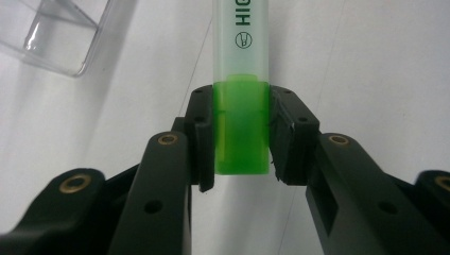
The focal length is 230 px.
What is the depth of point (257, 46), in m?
0.089
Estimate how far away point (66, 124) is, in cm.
17.4
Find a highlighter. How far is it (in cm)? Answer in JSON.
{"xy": [241, 68], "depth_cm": 8.8}
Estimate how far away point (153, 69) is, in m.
0.174
